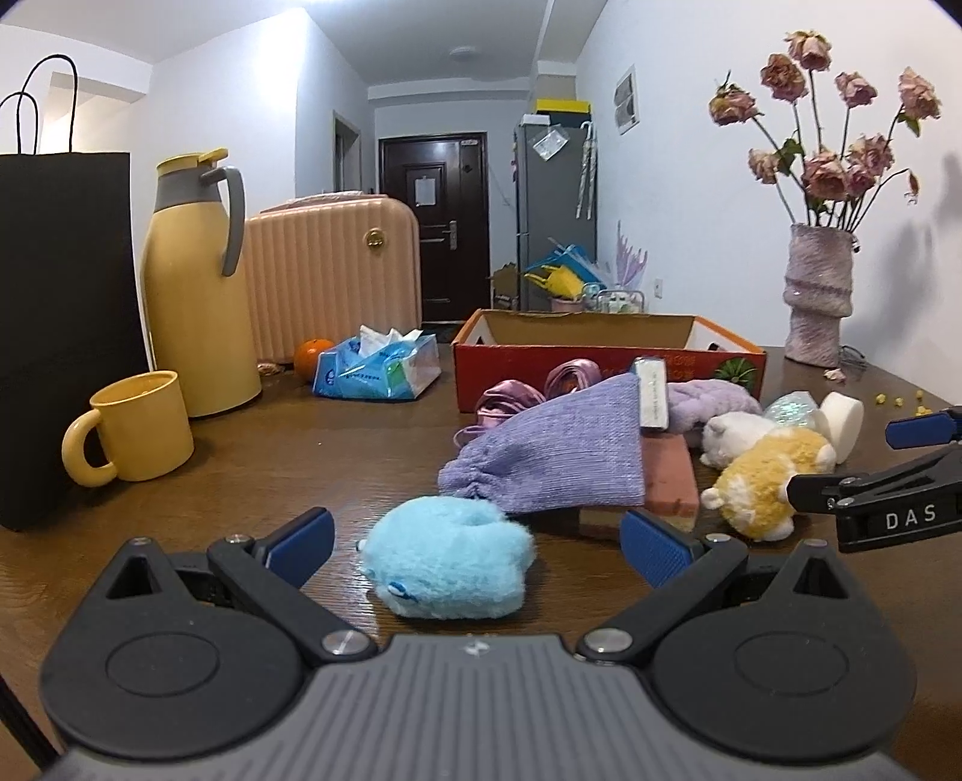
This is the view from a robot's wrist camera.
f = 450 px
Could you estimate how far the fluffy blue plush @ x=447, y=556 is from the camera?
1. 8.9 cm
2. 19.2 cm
2
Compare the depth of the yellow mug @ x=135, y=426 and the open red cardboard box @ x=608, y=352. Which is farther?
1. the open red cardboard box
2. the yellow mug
1
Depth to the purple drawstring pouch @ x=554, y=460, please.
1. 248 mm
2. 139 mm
1
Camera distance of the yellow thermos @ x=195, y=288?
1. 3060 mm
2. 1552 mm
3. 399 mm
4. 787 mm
3
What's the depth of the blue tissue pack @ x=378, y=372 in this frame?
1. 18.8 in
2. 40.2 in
1
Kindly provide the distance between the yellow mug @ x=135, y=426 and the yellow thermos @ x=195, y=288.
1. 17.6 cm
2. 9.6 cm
1
